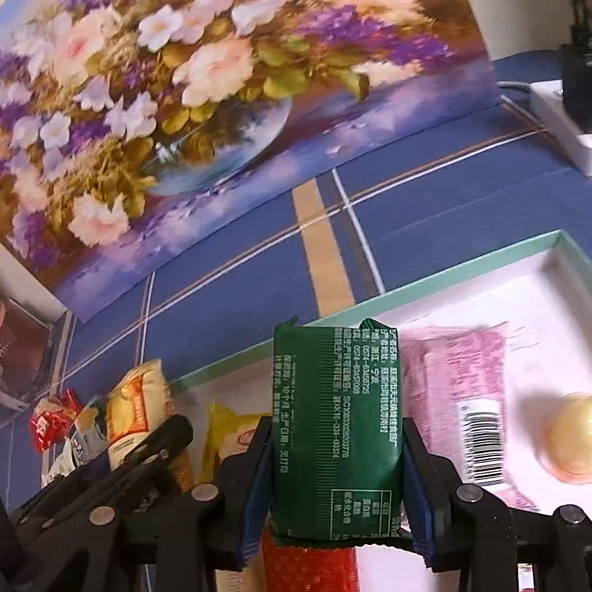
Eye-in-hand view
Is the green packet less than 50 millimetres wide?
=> Yes.
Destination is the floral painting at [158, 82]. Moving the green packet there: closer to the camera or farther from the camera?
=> Farther.
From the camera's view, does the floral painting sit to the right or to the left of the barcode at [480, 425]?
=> Left.
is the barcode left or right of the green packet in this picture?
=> Right.
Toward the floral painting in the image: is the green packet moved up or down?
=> Up.
